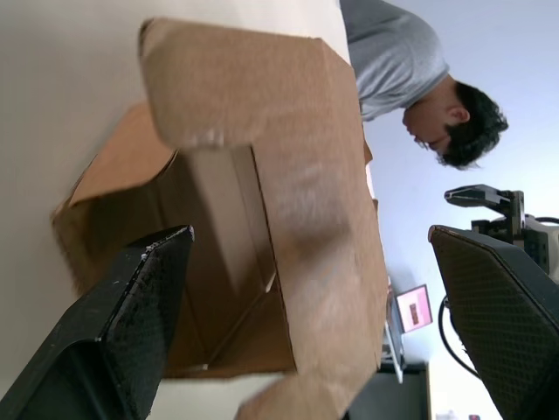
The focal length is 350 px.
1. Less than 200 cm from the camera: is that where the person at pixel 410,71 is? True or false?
True.
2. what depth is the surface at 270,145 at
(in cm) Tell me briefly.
The surface at 270,145 appears at a camera distance of 8.2 cm.
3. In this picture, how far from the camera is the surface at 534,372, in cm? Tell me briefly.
From where the picture was taken, the surface at 534,372 is about 6.1 cm away.
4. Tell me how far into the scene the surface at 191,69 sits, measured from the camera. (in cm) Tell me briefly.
The camera sees the surface at 191,69 at a depth of 6.5 cm.
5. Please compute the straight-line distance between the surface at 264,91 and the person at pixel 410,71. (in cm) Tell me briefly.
The distance from the surface at 264,91 to the person at pixel 410,71 is 92.1 cm.
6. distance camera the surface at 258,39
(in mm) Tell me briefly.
Measured from the camera, the surface at 258,39 is 78 mm away.
